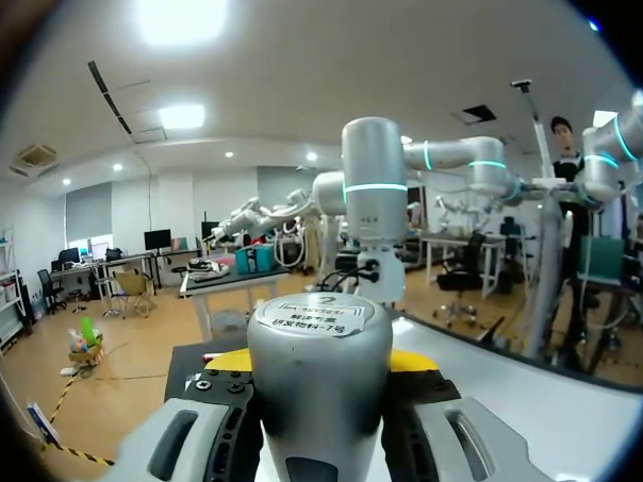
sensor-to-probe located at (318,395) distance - 0.06 m.
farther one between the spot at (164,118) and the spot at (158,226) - The spot at (158,226).
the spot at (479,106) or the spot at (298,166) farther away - The spot at (298,166).
